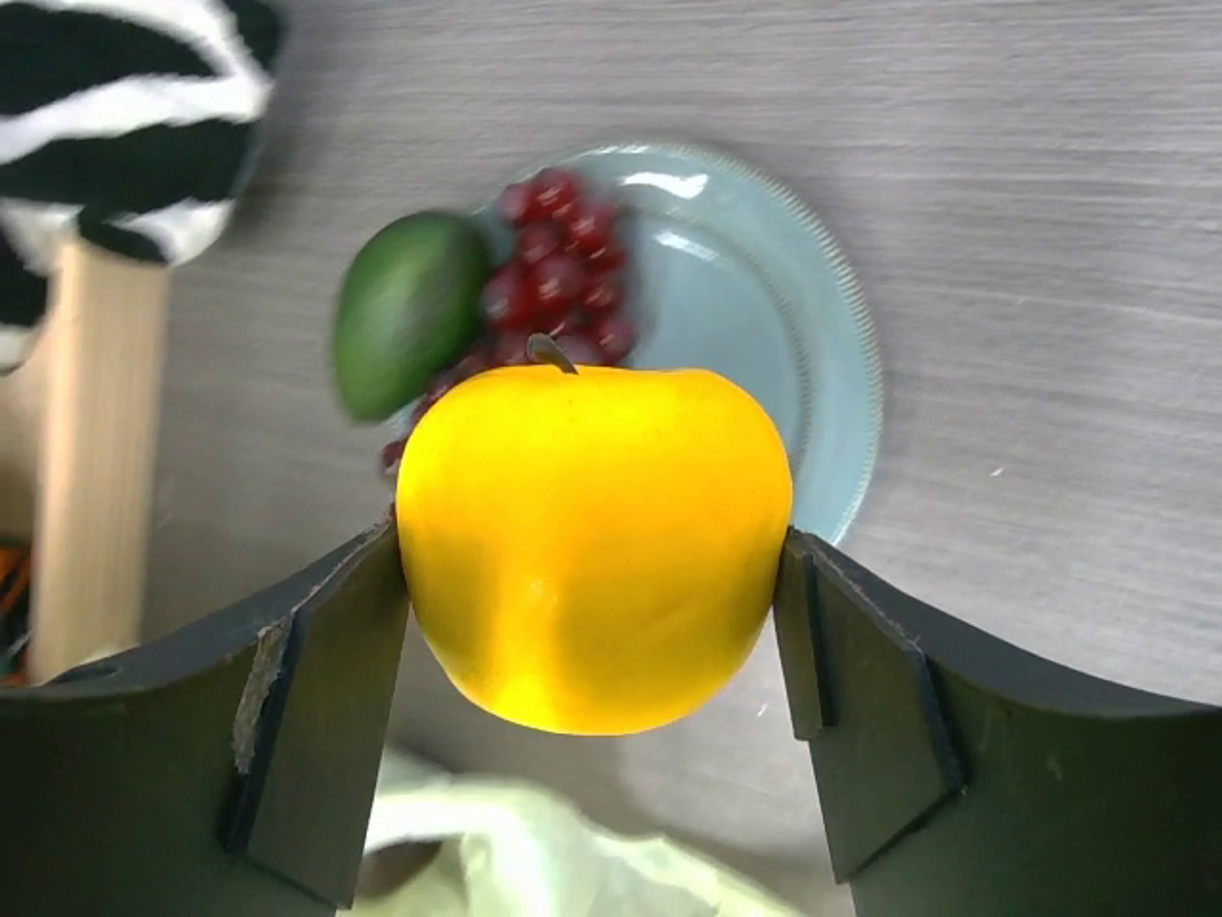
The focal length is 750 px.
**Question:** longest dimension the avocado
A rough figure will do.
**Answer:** 87 mm

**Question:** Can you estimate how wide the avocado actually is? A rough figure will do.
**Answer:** 56 mm

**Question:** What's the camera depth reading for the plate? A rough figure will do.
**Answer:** 304 mm

